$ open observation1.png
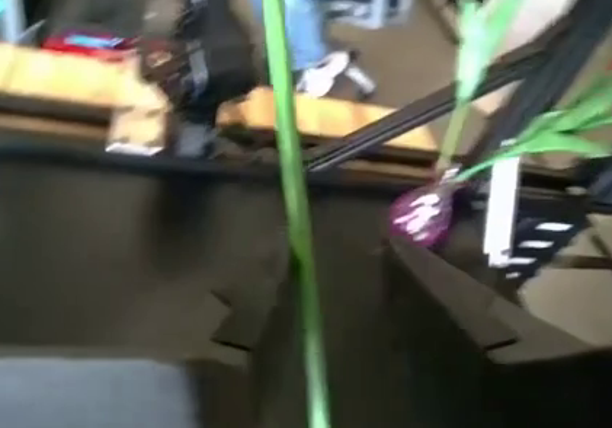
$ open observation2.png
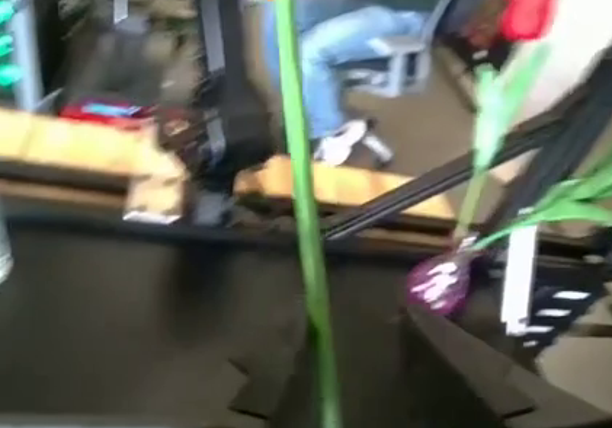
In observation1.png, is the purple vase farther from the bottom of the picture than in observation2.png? yes
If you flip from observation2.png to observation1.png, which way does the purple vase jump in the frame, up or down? up
